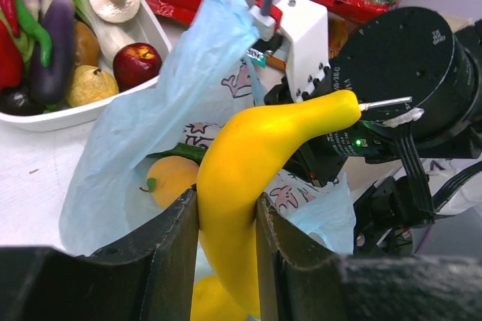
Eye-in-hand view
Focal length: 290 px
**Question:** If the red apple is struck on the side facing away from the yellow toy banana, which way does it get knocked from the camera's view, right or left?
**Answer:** right

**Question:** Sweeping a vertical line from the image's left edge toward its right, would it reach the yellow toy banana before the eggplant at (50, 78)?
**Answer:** no

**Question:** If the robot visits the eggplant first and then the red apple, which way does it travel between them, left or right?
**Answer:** right

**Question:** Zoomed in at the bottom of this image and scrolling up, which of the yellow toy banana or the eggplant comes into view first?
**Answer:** the yellow toy banana

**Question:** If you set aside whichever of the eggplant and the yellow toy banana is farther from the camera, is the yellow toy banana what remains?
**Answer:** yes

